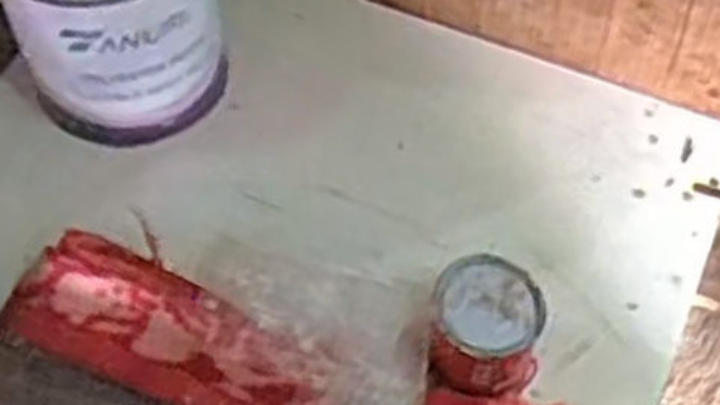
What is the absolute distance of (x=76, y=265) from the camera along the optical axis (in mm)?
719

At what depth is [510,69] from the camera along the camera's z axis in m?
0.91

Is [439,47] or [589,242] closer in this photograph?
[589,242]

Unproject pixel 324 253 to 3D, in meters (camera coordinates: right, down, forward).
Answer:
(-0.025, 0.036, 0.796)

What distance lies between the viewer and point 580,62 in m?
0.89

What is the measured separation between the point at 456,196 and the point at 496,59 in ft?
0.46

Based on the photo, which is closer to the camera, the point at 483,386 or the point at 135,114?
the point at 483,386

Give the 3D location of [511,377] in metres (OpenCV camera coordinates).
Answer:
(0.102, 0.117, 0.741)

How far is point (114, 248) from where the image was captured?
0.75 meters

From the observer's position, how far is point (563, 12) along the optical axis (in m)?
0.87

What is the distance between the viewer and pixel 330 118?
34.33 inches

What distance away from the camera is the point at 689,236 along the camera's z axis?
816 millimetres

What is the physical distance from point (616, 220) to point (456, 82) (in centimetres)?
17.6

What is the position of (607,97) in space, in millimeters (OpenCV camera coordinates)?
(198, -84, 890)

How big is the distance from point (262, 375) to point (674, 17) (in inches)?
15.84

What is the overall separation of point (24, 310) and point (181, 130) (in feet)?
0.65

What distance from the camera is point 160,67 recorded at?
31.70 inches

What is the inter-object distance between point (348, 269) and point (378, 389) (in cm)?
10.7

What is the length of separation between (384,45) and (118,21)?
0.787 feet

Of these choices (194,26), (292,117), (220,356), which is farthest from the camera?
(292,117)

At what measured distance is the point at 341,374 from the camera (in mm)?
715

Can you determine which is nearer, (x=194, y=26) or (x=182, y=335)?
(x=182, y=335)

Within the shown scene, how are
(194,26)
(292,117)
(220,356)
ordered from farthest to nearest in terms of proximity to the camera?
(292,117) → (194,26) → (220,356)
